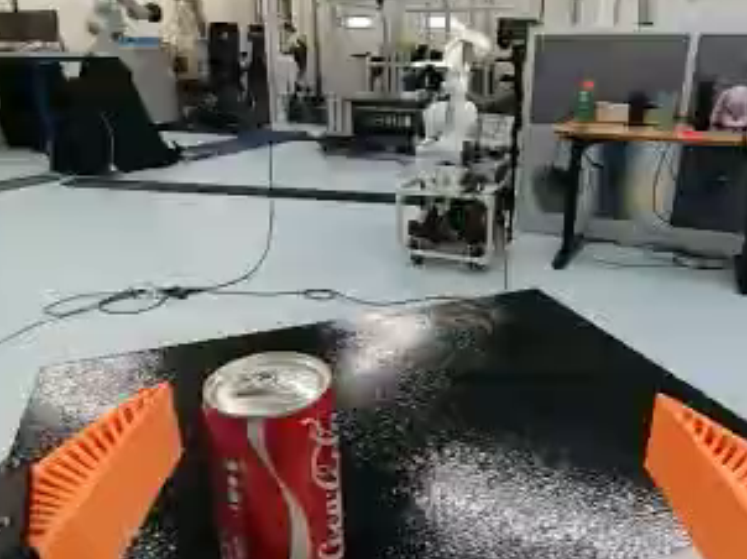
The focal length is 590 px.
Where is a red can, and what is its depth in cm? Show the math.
Location: (278, 488)
Edges: (212, 485), (340, 474)
Apparent span = √((340 - 212)² + (485 - 474)²) = 128 px
True span ≈ 6.6 cm
Distance = focal length · true span / apparent span = 590 · 6.6 / 128 = 30.4 cm
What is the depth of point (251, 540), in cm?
31.0
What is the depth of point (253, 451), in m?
0.303
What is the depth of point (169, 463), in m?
0.173
